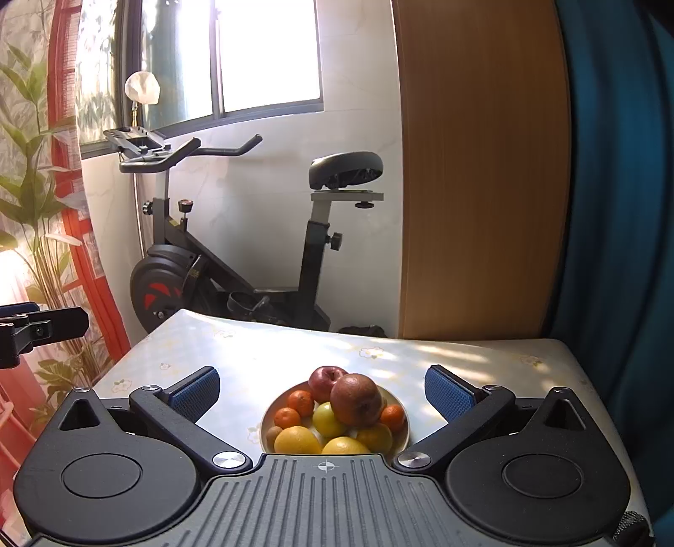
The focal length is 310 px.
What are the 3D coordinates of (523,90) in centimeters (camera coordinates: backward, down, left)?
(-36.4, -34.4, -33.8)

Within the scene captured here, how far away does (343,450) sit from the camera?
31.1 cm

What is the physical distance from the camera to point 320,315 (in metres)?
1.071

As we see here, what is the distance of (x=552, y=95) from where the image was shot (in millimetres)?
351

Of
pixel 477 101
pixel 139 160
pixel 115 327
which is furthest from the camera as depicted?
pixel 115 327

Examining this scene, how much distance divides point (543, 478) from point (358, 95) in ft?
3.814

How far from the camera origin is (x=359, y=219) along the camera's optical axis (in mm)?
1156

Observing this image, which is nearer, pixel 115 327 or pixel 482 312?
pixel 482 312

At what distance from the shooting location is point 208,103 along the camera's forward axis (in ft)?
3.870

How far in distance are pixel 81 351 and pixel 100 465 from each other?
96.8cm

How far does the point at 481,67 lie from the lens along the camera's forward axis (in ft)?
1.206

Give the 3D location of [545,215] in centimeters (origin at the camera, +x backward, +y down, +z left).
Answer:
(-45.1, -14.3, -40.1)

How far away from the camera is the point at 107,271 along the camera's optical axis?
113.5 centimetres

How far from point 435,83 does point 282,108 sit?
0.891 metres

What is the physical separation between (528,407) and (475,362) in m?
0.489

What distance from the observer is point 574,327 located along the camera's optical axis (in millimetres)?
492

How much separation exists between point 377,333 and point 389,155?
73.1 centimetres

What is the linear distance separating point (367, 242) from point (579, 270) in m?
0.817

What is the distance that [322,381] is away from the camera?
1.384ft

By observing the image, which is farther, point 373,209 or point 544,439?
point 373,209

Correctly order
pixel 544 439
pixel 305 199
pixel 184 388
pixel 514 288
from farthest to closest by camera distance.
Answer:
pixel 305 199 → pixel 514 288 → pixel 184 388 → pixel 544 439

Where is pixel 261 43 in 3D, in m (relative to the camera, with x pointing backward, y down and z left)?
(-1.011, -1.073, 0.264)

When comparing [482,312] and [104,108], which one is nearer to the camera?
[482,312]
